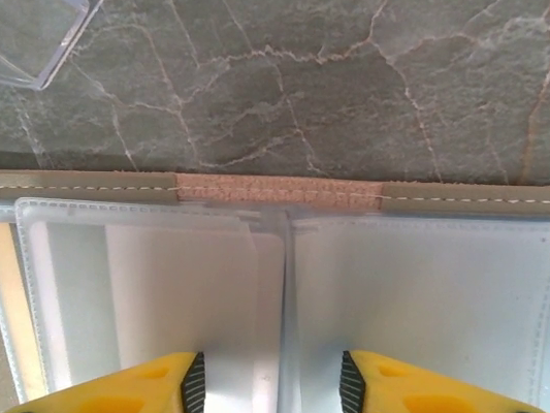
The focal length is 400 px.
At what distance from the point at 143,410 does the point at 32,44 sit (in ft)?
0.245

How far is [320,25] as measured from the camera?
0.077 meters

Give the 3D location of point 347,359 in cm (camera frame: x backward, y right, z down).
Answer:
(-8.6, 1.6, 3.3)

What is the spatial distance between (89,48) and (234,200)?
43mm

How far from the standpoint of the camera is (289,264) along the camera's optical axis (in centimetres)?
8.5

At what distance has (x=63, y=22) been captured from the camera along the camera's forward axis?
0.081 metres

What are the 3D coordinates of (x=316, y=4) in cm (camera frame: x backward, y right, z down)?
(-7.6, 0.8, -3.8)

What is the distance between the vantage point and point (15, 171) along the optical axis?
0.092 metres

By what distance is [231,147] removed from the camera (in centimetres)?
8.6

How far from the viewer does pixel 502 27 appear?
74 mm

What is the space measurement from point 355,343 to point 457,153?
0.150 ft

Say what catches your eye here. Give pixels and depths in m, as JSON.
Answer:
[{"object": "card holder", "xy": [475, 198], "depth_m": 0.082}]

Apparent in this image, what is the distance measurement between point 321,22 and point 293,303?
57mm

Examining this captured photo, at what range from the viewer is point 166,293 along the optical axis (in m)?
0.089

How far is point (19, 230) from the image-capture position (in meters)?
0.090
